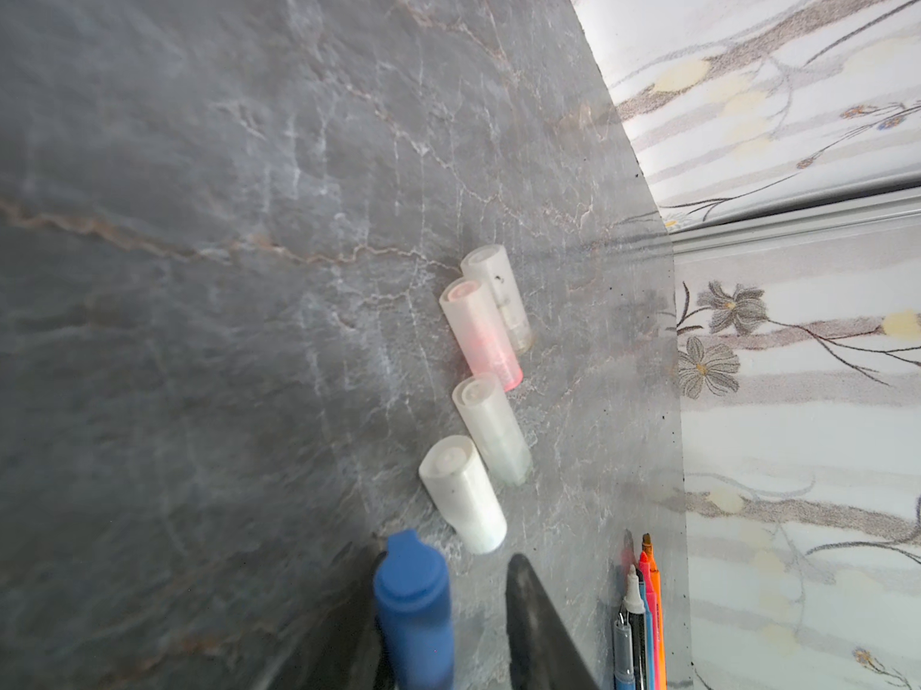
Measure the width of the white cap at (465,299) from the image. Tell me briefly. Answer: About 0.6 inches, judging by the image.
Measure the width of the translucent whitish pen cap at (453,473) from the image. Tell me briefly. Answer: About 0.6 inches, judging by the image.
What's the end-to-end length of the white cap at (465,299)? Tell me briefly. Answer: Looks like 1.4 inches.
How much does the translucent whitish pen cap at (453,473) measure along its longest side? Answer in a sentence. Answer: I make the translucent whitish pen cap at (453,473) about 1.3 inches.
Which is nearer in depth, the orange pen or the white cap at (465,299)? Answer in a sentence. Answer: The white cap is closest.
